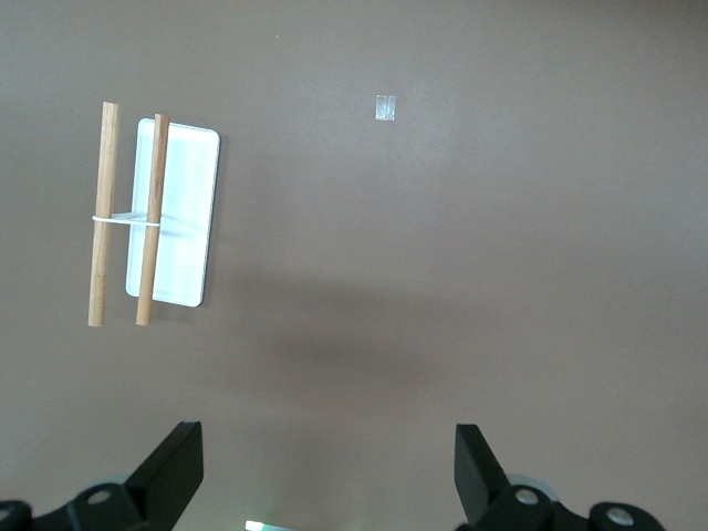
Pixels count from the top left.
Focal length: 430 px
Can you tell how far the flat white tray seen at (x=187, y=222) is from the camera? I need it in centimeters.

About 57.5 cm.

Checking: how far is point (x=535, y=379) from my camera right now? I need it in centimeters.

About 60.3 cm.

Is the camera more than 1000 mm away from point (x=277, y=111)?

No.

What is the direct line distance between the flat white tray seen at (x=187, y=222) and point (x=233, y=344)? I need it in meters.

About 0.180 m.

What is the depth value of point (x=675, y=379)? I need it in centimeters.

About 59.7 cm.

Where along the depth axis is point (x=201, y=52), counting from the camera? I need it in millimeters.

About 541 mm.

